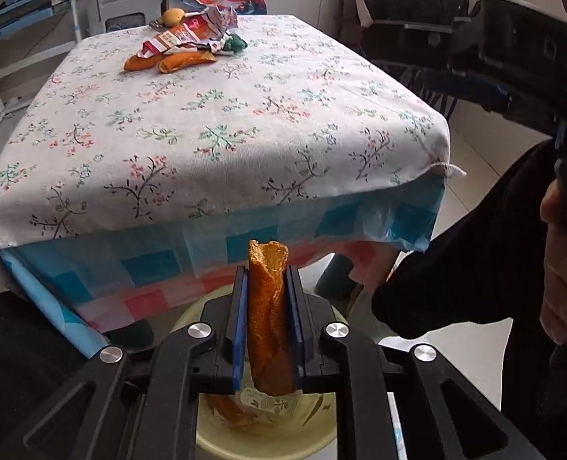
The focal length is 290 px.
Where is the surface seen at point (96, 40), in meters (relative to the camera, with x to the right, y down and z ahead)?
(-0.367, -0.368, 0.390)

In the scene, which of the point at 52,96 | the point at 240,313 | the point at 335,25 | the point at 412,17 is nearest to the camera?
the point at 240,313

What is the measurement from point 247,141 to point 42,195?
17.3cm

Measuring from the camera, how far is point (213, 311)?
0.301ft

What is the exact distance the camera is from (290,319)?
0.095 m

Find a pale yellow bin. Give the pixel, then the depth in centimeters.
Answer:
[266, 444], 30.6 centimeters

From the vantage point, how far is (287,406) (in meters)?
0.389

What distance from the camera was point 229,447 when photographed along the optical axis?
0.789ft

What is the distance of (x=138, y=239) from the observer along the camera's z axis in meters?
0.238

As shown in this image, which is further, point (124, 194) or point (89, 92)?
point (89, 92)

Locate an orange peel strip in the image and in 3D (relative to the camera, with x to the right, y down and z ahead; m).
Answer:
(268, 319), at (-0.005, 0.033, 0.103)

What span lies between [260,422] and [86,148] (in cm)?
46.9

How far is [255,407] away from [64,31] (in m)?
1.712

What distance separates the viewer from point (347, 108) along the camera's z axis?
0.272m

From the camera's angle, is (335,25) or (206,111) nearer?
(206,111)

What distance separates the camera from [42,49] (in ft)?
2.879

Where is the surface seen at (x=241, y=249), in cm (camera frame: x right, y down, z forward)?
(-4.5, 2.1, 31.2)

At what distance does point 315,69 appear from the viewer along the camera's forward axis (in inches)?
13.20

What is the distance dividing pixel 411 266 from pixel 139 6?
1.415 meters
